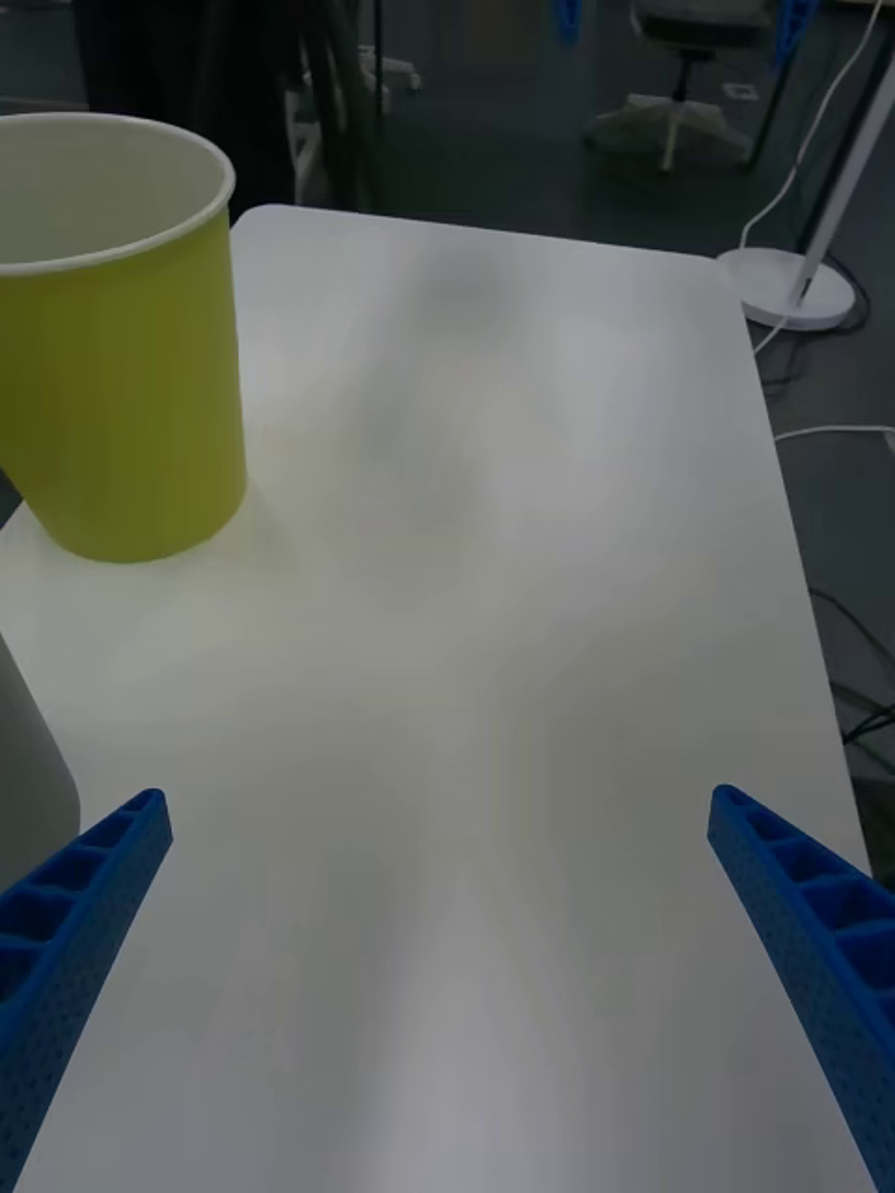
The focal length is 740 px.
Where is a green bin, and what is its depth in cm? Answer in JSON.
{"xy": [122, 355], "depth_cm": 39.6}
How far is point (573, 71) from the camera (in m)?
3.83
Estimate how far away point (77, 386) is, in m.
0.40
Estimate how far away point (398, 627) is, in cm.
50.6
